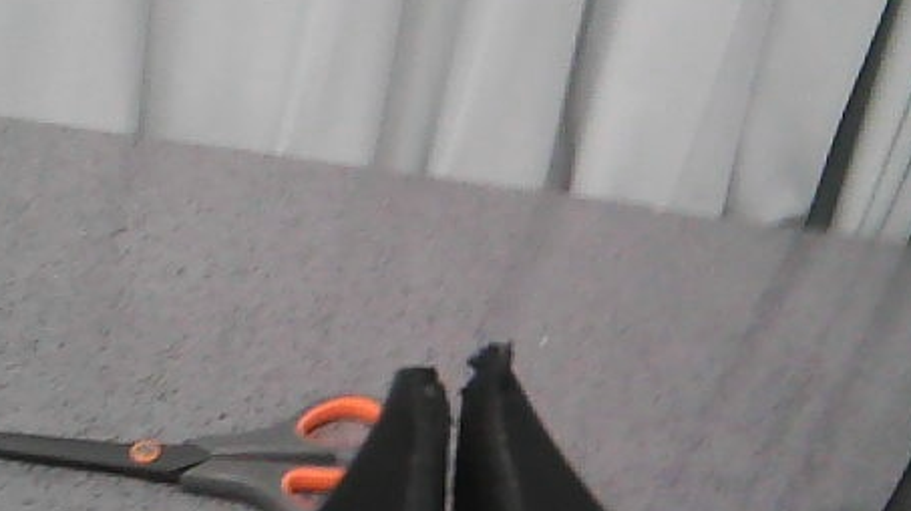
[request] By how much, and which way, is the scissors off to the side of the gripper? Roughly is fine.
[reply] For the scissors: 0.07 metres to the left.
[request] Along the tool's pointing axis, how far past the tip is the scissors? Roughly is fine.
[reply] 0.24 metres along the approach axis.
